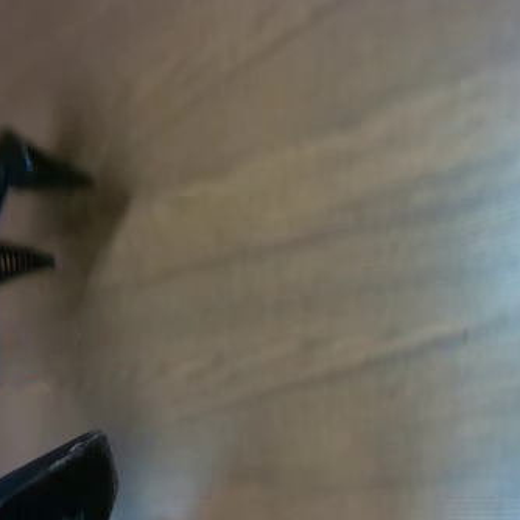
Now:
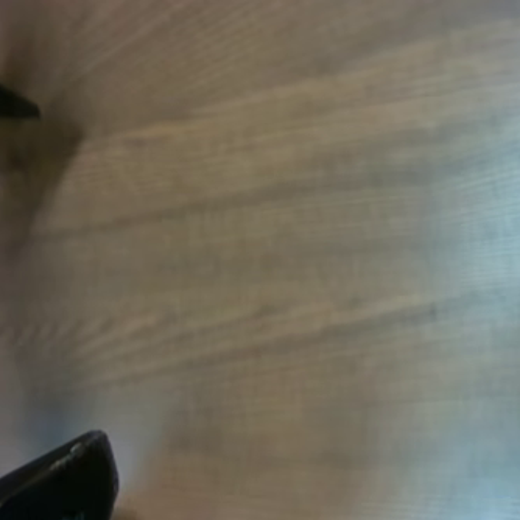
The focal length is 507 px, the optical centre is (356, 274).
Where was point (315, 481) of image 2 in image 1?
[366, 506]
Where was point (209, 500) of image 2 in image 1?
out of view
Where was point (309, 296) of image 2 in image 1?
[348, 331]
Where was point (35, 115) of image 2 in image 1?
[88, 184]
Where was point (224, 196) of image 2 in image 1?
[264, 244]
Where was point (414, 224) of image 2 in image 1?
[441, 258]
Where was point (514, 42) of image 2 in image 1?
[518, 88]
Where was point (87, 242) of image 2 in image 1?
[140, 294]
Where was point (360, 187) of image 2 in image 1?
[388, 227]
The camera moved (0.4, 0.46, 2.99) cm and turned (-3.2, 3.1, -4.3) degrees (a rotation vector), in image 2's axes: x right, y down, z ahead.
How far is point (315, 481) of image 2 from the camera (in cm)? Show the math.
Match in image 1: (366, 506)
Lens distortion: small
With the camera's turn undone = (366, 506) rotated by (3.2, -3.1, 4.3) degrees = (323, 472)
Shift in y = 472 - 481 = -9 px, too small to triangulate
Estimated depth ≈ 38.2 cm
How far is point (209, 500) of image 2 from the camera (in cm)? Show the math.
Match in image 1: out of view, so can't triangulate
Estimated depth ≈ 42.9 cm
